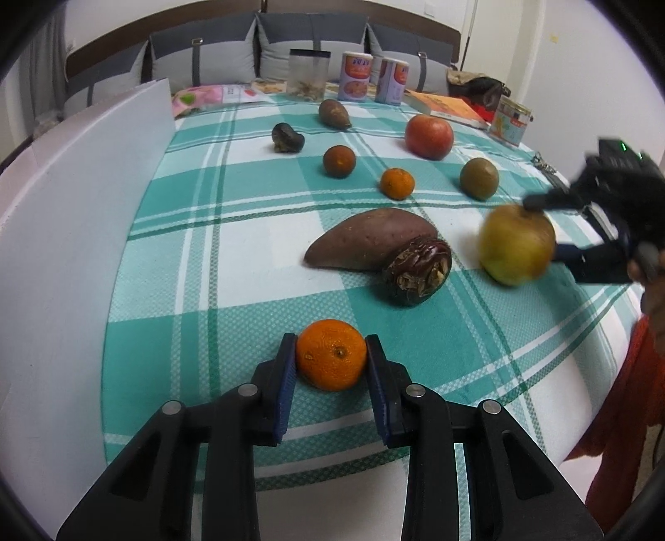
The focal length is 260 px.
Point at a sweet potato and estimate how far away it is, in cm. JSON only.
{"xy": [361, 243], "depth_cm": 14.6}
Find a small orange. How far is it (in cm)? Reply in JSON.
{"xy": [331, 352], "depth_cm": 10.3}
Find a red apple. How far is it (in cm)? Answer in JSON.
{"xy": [428, 136], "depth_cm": 27.2}
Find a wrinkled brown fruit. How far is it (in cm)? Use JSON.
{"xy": [333, 113], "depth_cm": 31.2}
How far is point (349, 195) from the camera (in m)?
0.218
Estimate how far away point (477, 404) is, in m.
0.112
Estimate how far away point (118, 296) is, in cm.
13.2
